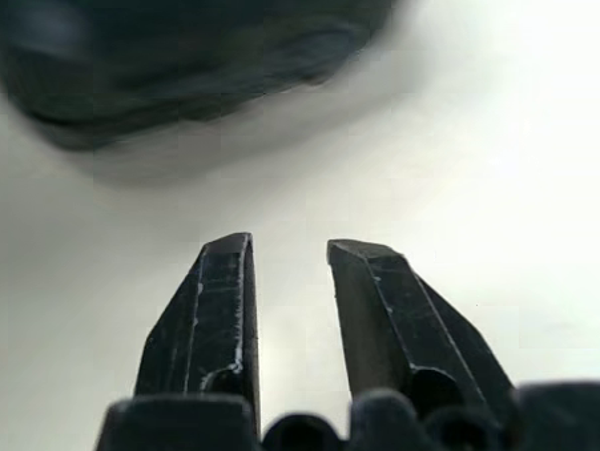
Judging by depth only, is the point at <397, 116> nearer to the viewer than the point at <429, 337>?
no
Judging by depth only, is the point at <331, 437> nearer to the viewer than the point at <222, 158>?
yes
Judging by depth only, is the point at <353, 188> nearer to the viewer than the point at <139, 119>?
no
